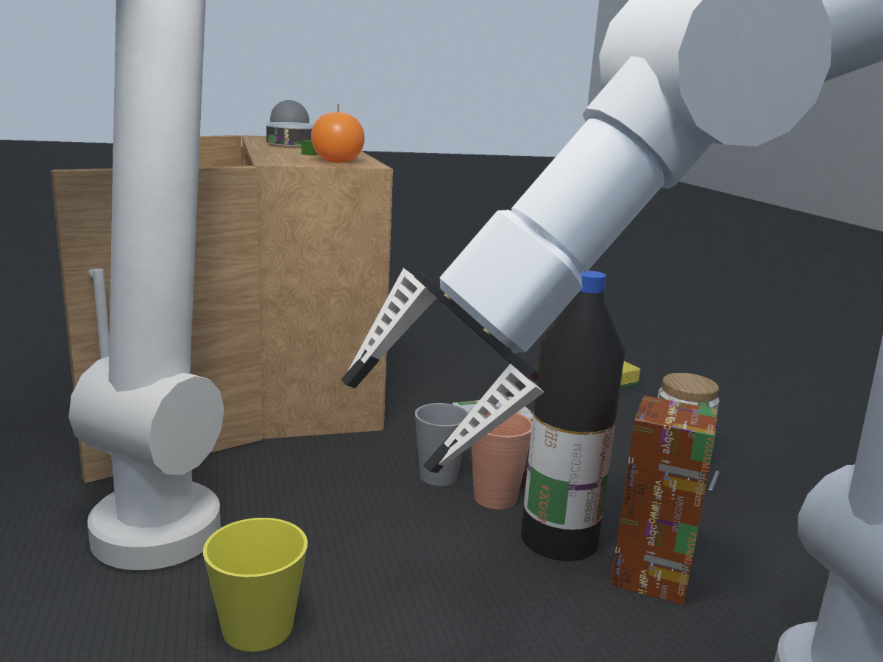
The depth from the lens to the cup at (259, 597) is 647 mm.
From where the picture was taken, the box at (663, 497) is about 744 mm away.
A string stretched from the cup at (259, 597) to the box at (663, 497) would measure 390 mm.
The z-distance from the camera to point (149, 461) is 733 mm.
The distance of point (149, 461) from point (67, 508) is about 217 mm.
